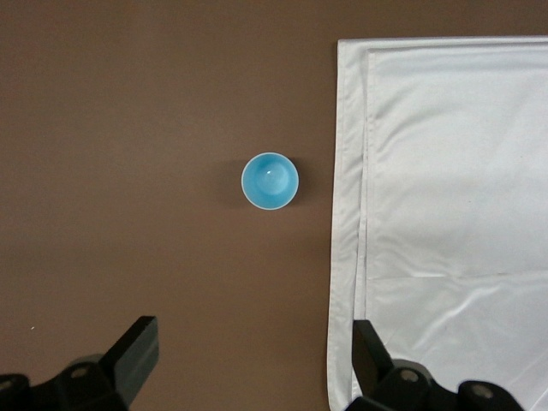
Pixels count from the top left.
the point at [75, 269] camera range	553 mm
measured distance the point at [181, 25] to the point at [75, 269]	430 mm
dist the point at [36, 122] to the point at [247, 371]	536 mm
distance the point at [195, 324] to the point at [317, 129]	378 mm
